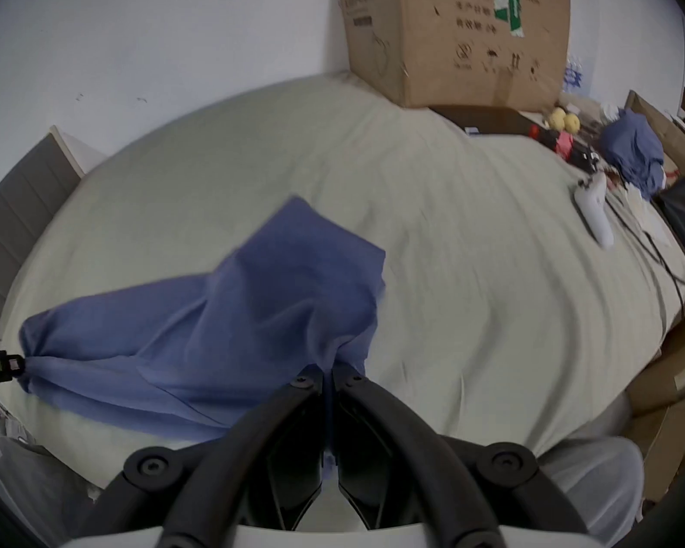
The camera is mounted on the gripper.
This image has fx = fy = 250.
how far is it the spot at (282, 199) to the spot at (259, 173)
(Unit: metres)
0.092
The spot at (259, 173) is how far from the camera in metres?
0.341
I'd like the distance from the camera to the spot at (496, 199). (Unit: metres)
0.260
